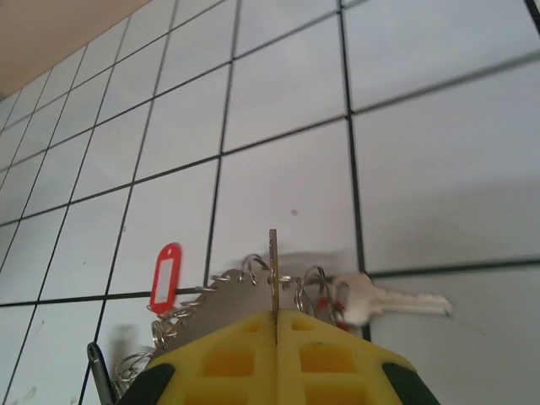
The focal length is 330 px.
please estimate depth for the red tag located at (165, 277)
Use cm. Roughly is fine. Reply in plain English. The red tag located at (165, 277) appears at a camera distance of 23 cm.
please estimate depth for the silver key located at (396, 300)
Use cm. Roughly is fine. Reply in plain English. The silver key located at (396, 300) appears at a camera distance of 15 cm.
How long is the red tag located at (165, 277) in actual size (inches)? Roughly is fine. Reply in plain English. At its longest, the red tag located at (165, 277) measures roughly 2 in.
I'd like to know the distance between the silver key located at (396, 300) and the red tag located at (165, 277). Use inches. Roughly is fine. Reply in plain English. The segment joining the silver key located at (396, 300) and the red tag located at (165, 277) has a length of 6 in.
